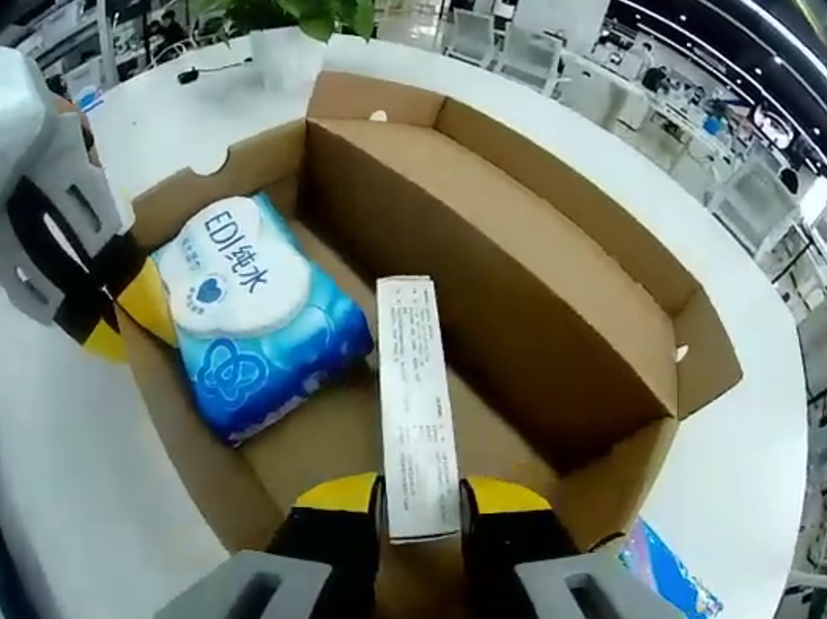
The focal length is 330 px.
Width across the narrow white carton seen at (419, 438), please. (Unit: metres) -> Roughly 0.028 metres.
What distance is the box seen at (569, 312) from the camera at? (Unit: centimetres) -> Roughly 13.2 centimetres.
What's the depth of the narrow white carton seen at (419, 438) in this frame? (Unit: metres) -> About 0.125 metres from the camera.
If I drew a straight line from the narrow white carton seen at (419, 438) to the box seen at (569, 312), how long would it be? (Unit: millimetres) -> Best guess: 82 millimetres.
